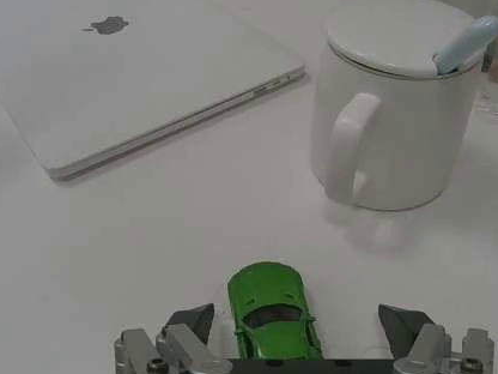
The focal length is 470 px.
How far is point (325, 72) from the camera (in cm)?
24.3
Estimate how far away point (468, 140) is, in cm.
31.8
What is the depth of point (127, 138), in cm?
30.4
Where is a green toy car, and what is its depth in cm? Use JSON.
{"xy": [273, 320], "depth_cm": 20.5}
